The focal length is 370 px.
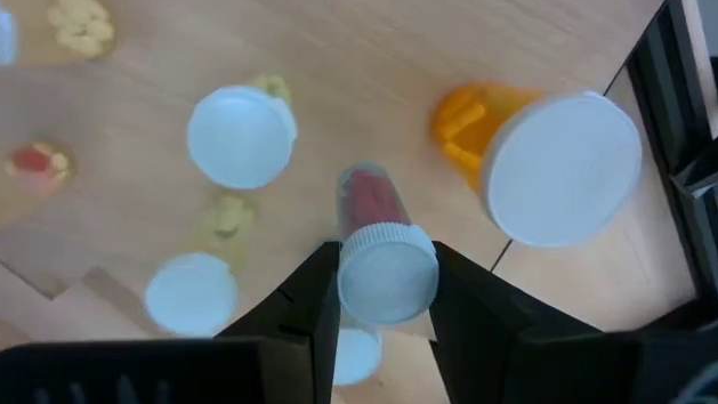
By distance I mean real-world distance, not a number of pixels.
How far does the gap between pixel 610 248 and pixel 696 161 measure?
0.074 meters

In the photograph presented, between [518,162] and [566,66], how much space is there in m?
0.086

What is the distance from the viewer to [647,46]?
18.5cm

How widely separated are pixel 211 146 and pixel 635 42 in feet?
0.571

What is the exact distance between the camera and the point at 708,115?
20.3cm

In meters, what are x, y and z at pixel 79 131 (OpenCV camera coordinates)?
(-0.113, -0.028, 0.146)

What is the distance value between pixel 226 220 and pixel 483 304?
0.115 m

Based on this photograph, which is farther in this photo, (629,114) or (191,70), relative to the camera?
(629,114)

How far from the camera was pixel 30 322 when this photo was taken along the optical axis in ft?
0.759

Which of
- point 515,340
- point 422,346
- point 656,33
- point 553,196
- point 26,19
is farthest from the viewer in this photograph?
point 422,346

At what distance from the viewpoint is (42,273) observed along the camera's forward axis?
0.218 m

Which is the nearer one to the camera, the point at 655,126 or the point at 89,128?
the point at 89,128

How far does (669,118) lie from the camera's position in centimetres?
20.2

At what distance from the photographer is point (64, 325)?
0.235 m

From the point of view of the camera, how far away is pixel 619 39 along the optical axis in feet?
0.504

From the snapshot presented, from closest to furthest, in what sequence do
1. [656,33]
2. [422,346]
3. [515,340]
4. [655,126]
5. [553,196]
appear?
[515,340] → [553,196] → [656,33] → [655,126] → [422,346]

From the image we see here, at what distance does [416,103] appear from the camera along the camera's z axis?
15.6 centimetres

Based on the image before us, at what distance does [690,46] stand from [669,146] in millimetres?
54

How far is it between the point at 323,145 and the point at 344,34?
4.5 centimetres

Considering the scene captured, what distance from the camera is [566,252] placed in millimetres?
252

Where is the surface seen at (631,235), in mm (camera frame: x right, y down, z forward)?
(186, 23, 252)

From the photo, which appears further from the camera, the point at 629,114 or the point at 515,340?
the point at 629,114

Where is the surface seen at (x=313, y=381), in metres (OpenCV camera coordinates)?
(-0.008, 0.032, 0.065)
